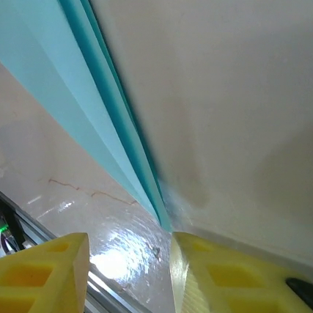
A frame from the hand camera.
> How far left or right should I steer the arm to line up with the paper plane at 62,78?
2.6 cm to the left.
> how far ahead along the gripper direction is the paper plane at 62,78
4.1 cm.
